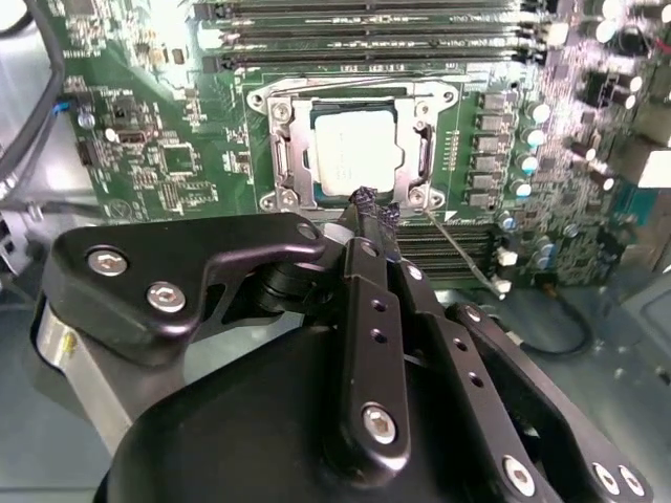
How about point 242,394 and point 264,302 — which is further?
point 264,302

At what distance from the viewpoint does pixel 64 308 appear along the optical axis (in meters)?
0.069

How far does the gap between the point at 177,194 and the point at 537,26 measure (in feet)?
0.635

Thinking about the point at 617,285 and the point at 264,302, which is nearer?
the point at 264,302

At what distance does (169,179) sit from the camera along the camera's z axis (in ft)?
0.741

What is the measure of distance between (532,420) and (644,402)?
139 mm

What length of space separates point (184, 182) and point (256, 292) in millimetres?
142

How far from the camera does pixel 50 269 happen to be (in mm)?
69

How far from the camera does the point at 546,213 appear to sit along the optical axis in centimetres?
23.7

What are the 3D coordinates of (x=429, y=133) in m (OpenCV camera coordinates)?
(0.048, -0.058, 0.209)

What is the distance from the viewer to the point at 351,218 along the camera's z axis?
14.9 cm

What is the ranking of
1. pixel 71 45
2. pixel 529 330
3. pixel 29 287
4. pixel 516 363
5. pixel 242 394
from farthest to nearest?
pixel 29 287
pixel 529 330
pixel 71 45
pixel 516 363
pixel 242 394

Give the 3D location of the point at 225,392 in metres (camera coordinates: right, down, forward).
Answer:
(-0.017, 0.022, 0.064)

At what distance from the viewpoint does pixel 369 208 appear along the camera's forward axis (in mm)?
152

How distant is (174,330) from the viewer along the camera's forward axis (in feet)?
0.220

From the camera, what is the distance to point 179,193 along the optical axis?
23.0cm

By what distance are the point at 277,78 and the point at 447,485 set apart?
18.3 cm

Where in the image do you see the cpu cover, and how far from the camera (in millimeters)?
(285, 150), 211 millimeters
